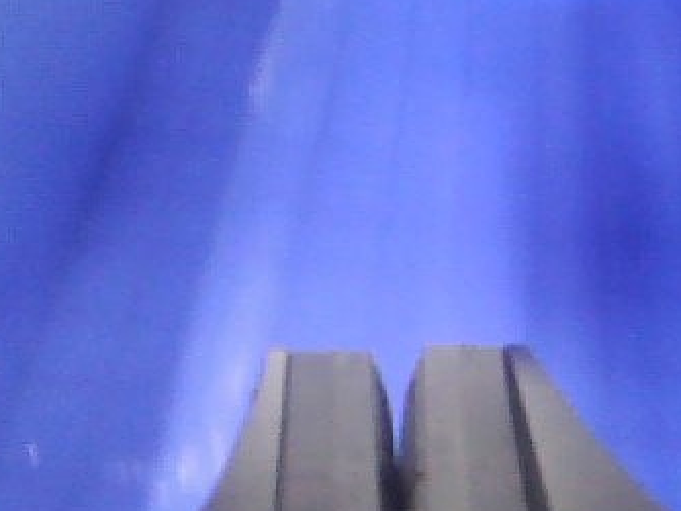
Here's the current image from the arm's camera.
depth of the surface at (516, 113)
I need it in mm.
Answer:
The surface at (516, 113) sits about 462 mm away.
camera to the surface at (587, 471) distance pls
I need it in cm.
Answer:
It's about 9.4 cm away.
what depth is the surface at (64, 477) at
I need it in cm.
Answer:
35.8 cm from the camera.
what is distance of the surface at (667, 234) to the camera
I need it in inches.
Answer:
About 16.5 in.
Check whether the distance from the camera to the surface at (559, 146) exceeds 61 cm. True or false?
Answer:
false
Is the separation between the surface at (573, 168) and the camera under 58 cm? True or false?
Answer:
true
